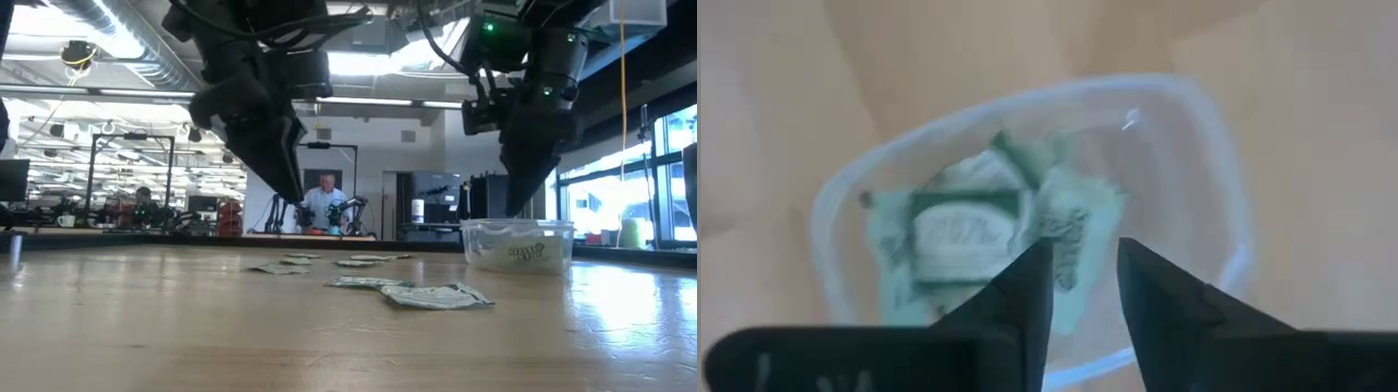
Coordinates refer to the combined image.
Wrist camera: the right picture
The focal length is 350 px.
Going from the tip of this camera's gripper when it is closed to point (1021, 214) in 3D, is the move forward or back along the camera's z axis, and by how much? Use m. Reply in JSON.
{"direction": "forward", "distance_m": 0.025}

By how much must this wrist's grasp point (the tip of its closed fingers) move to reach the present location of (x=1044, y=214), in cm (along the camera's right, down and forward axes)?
(-1.2, -1.2, 2.6)

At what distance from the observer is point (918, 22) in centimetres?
15.8

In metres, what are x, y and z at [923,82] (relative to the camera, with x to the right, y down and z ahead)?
(-0.057, -0.052, 0.160)

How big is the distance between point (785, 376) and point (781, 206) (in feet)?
0.522

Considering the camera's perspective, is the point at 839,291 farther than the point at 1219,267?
No

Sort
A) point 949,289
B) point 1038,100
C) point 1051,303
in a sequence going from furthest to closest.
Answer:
point 1038,100 > point 949,289 > point 1051,303

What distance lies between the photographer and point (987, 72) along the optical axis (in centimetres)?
16.1

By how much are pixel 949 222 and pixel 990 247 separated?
19 mm

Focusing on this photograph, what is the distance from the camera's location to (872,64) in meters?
0.158

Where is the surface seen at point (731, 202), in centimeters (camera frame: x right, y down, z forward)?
(-14.5, 0.3, 16.0)

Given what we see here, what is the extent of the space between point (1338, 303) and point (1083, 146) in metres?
0.153

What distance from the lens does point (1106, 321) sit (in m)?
0.174

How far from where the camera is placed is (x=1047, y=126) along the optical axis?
0.161 m

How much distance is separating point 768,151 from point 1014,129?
0.372 feet

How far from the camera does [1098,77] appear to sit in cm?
16.3

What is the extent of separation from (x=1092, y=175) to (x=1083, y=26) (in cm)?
6.8

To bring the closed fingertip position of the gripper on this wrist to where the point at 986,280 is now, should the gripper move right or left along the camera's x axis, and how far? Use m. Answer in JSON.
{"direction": "left", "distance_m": 0.035}

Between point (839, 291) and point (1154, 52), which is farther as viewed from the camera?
point (1154, 52)

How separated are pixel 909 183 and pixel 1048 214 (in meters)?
0.071

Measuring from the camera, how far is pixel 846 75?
0.158 metres

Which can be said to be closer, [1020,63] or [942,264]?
[942,264]

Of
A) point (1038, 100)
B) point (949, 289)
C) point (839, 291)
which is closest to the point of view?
point (839, 291)

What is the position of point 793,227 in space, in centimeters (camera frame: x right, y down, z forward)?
(-11.9, 1.4, 16.3)

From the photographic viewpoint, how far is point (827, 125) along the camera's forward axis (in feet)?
0.524

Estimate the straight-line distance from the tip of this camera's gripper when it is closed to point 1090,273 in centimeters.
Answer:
3.5

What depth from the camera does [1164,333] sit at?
0.068 meters
